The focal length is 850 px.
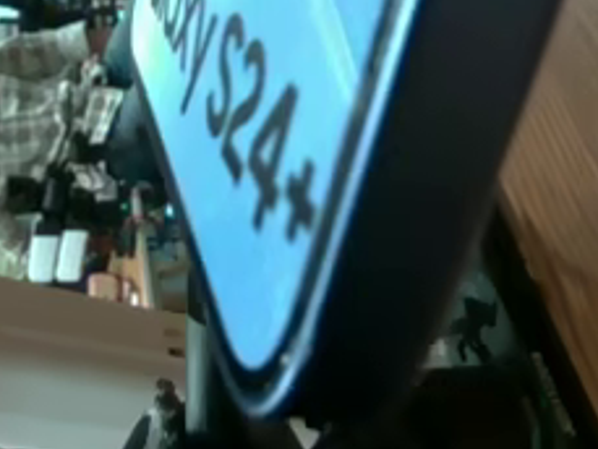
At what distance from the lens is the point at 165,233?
1812mm

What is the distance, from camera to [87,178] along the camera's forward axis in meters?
1.833

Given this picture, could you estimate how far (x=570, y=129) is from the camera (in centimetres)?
45.4

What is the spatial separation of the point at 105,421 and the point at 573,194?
0.890ft

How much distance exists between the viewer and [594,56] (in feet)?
1.433

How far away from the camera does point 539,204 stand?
0.483 metres

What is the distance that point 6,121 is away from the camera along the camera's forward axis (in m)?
1.842

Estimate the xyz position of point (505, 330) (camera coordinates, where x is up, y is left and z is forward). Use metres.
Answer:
(-0.056, -0.111, 0.477)

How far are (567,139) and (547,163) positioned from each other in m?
0.022

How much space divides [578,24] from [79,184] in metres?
1.504

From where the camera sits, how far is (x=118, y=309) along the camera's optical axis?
0.340 metres

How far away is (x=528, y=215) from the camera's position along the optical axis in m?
0.491

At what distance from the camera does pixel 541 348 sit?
0.466 metres

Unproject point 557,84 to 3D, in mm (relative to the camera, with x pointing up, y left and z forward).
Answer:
(77, -140, 464)

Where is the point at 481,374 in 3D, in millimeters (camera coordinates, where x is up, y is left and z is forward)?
(-75, -93, 449)
